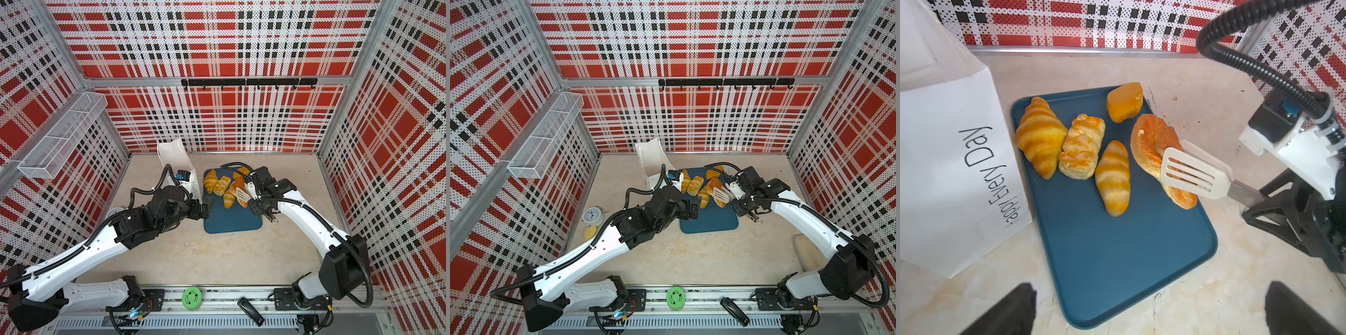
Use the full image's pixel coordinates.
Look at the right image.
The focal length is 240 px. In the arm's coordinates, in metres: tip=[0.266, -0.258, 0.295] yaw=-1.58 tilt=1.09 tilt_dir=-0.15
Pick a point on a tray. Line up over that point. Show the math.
Tray: pixel (1118, 252)
Going straight down, the gripper lands at: (1091, 326)
Gap right in the image ≈ 0.030 m
Gap up in the image ≈ 0.090 m
Image right, in the arm's axes = (cos(yaw), sin(yaw)) = (cos(-1.58), sin(-1.58)) = (-0.009, -1.000)
Image up, in the arm's axes = (-sin(yaw), cos(yaw)) = (1.000, -0.009)
Move = gap right × image right + gap up × image up = 0.030 × (-0.009, -1.000) + 0.090 × (1.000, -0.009) = (0.090, -0.031) m
Goal = tip + move = (0.266, -0.258) + (0.090, -0.031) = (0.356, -0.289) m
Length of the move = √(0.090² + (-0.031)²) = 0.095 m
Lined up already (within 0.02 m)? 0.095 ≥ 0.02, so no
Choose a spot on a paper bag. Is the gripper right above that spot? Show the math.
Paper bag: pixel (916, 157)
Going straight down, the gripper lands at: (1091, 326)
Gap right in the image ≈ -0.141 m
Gap up in the image ≈ 0.081 m
Image right, in the arm's axes = (cos(yaw), sin(yaw)) = (cos(-1.58), sin(-1.58)) = (-0.009, -1.000)
Image up, in the arm's axes = (-sin(yaw), cos(yaw)) = (1.000, -0.009)
Move = gap right × image right + gap up × image up = -0.141 × (-0.009, -1.000) + 0.081 × (1.000, -0.009) = (0.082, 0.140) m
Goal = tip + move = (0.266, -0.258) + (0.082, 0.140) = (0.348, -0.118) m
Length of the move = √(0.082² + 0.140²) = 0.162 m
Lined up (within 0.02 m)? 0.162 ≥ 0.02, so no
